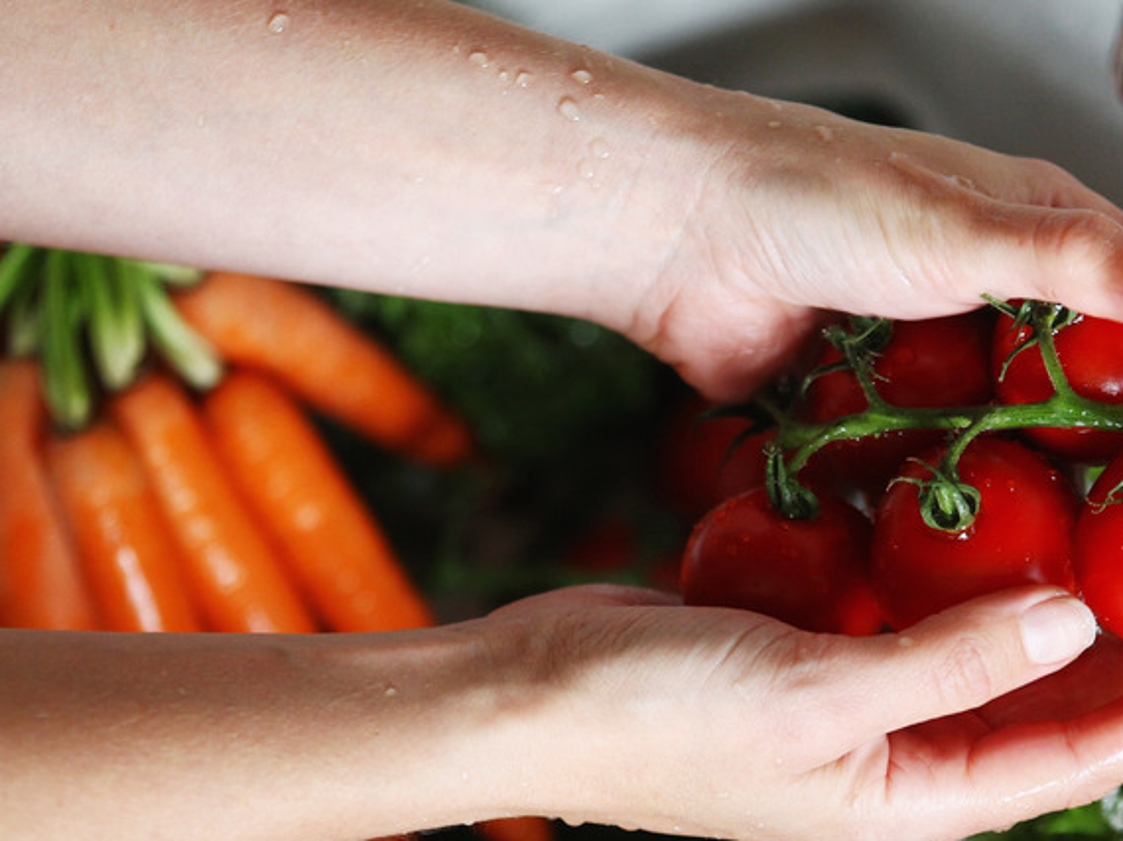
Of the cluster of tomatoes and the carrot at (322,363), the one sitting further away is the carrot.
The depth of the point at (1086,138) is 31.2 inches.
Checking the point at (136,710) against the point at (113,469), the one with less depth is the point at (136,710).
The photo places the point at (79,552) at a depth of 28.7 inches.
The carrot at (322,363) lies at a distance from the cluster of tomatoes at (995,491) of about 13.6 inches.
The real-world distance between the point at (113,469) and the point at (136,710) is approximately 9.7 inches.
